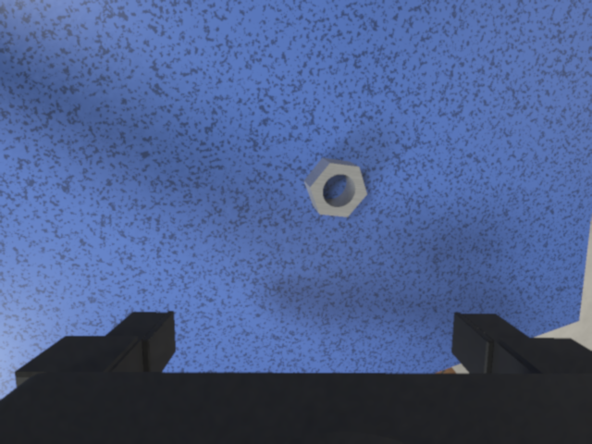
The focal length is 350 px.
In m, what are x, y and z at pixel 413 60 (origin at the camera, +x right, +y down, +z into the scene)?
(0.070, -0.097, 0.209)

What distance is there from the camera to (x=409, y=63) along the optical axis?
21.0cm

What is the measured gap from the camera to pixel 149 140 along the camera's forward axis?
19.6 centimetres

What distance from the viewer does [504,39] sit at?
216mm

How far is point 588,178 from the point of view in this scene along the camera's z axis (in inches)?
10.54

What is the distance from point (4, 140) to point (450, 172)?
266 millimetres

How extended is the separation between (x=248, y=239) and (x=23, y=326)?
0.495ft

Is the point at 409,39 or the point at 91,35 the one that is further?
the point at 409,39

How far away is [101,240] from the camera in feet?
0.692

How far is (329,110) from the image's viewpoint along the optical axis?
0.690ft

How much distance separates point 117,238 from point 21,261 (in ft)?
0.180

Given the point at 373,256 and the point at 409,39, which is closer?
the point at 409,39

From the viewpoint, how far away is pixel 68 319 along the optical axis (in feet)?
0.738

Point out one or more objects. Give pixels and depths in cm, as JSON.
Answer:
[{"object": "nut", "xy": [346, 197], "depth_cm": 22.3}]

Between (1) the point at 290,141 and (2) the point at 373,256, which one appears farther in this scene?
(2) the point at 373,256

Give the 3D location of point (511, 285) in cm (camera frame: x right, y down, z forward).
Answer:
(17.9, 5.3, 29.2)

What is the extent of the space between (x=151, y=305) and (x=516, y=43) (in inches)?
11.35

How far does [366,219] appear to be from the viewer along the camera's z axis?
0.242 metres
